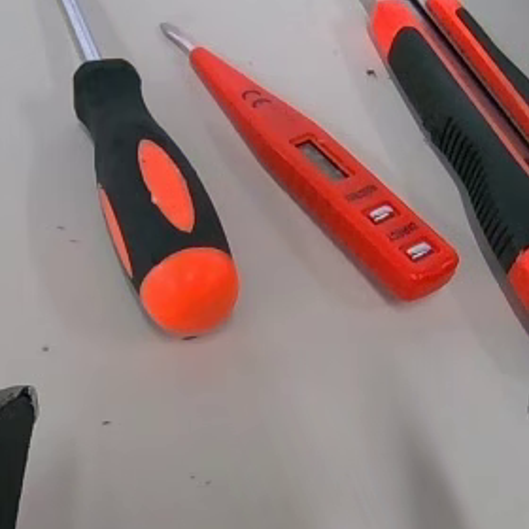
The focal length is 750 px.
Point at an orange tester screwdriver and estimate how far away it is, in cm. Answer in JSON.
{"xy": [388, 240], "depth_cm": 17.4}
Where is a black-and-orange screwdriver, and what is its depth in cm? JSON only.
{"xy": [161, 218], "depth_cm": 16.0}
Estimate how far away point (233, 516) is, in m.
0.148
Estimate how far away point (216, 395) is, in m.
0.161
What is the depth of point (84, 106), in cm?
19.1
